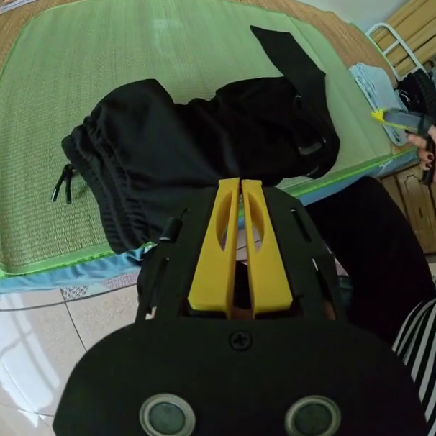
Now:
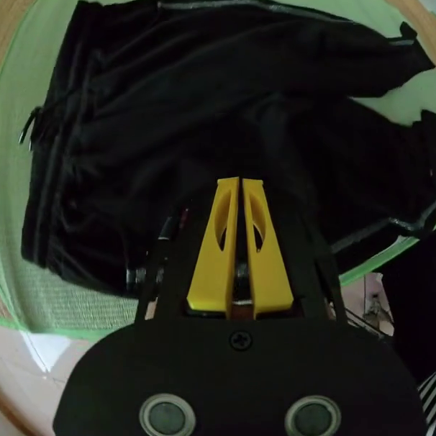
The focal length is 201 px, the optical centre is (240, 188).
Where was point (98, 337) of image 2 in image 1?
[63, 259]
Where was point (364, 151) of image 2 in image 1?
[263, 113]
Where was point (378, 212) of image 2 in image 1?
[282, 153]
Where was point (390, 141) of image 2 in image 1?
[288, 107]
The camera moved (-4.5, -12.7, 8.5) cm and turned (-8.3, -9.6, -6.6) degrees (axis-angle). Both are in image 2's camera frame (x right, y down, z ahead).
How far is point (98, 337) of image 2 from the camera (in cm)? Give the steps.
In image 1: (63, 259)
Lens distortion: too large to triangulate
Estimated depth ≈ 15.2 cm
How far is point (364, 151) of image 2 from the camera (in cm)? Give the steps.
In image 1: (263, 113)
Lens distortion: too large to triangulate
Estimated depth ≈ 23.1 cm
